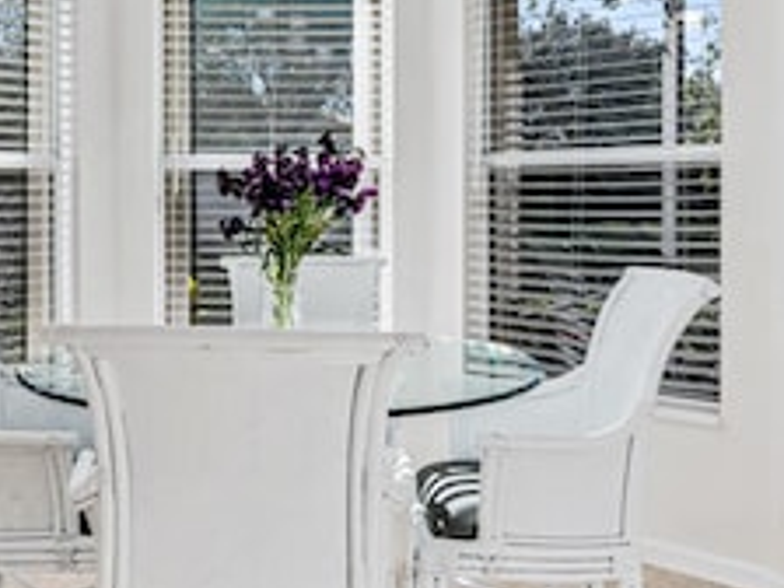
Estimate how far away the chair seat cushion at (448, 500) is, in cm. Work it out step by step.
Edges: (448, 459), (448, 540)
Actual span: about 18.6 cm
Apparent span = 540 - 459 = 81 px
Focal length: about 1040 px
Depth = focal length * actual span / apparent span = 1040 * 18.6 / 81 = 238.8 cm
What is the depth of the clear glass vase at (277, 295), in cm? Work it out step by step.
Edges: (277, 264), (275, 328)
Actual span: about 16.7 cm
Apparent span = sqrt((277 - 275)^2 + (328 - 264)^2) = 64 px
Depth = focal length * actual span / apparent span = 1040 * 16.7 / 64 = 271.4 cm
